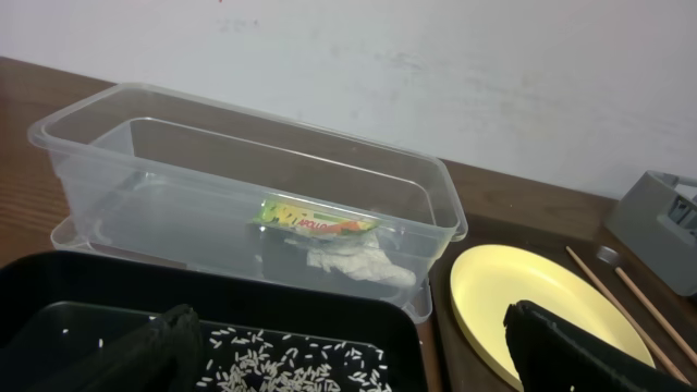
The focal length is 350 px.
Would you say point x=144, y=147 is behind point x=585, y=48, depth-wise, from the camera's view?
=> no
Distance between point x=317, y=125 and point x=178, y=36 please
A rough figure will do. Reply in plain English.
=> It's about 10 inches.
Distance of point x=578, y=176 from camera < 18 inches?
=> no
